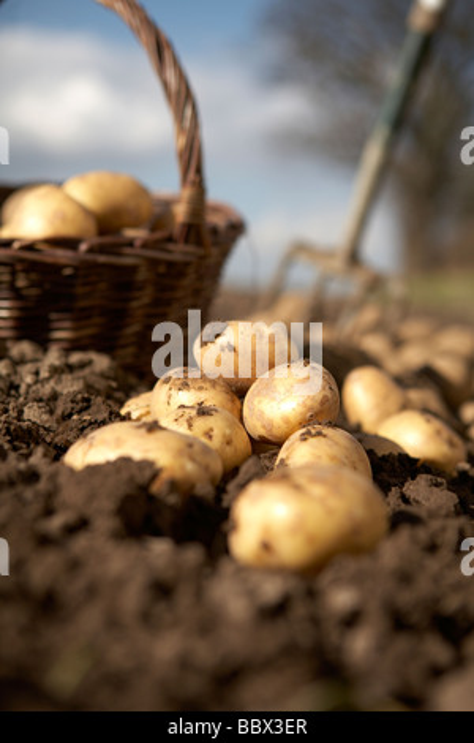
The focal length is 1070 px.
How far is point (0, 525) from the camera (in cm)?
57.7
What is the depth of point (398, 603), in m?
0.554
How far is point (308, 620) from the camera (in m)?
0.537
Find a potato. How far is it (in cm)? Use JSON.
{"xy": [150, 448], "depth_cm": 62.9}
